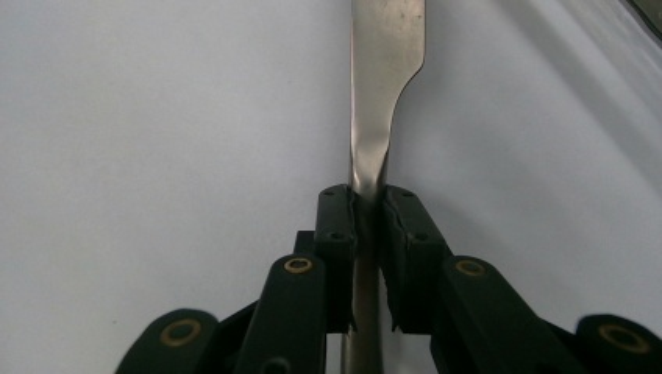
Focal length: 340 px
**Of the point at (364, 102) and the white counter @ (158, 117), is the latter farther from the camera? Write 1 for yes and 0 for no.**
1

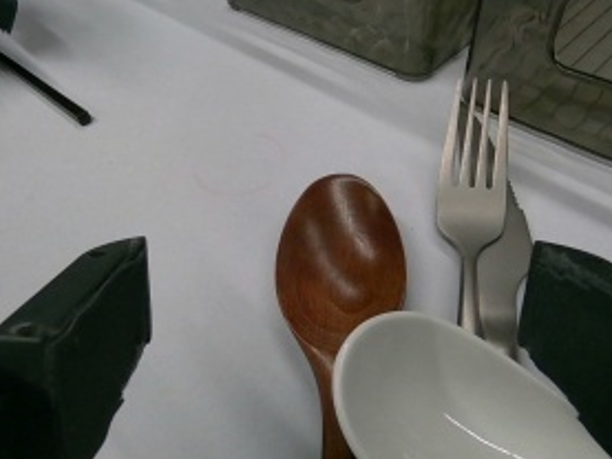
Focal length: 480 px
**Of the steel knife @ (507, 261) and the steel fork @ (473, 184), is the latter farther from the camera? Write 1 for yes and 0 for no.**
1

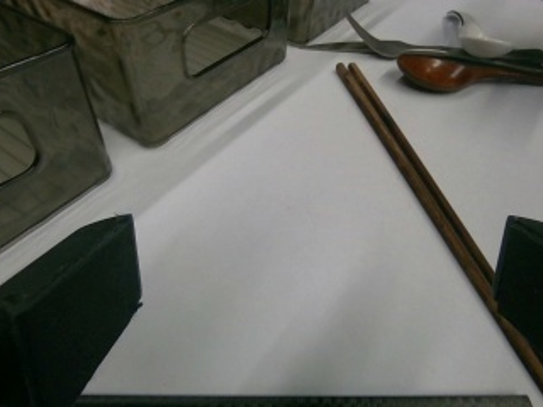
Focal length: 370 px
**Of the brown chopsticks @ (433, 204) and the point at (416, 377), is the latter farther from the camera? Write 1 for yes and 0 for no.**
0

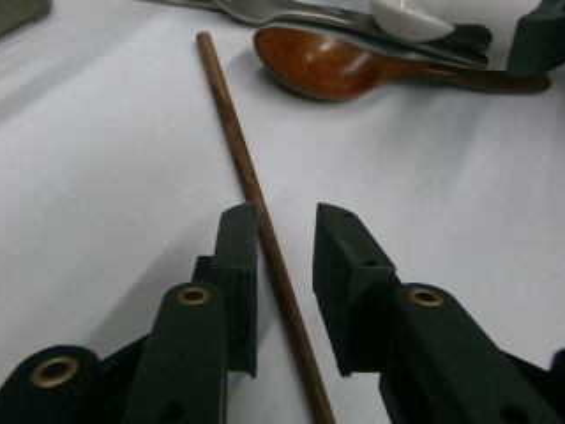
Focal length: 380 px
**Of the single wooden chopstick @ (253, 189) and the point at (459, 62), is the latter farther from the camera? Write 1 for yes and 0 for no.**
1

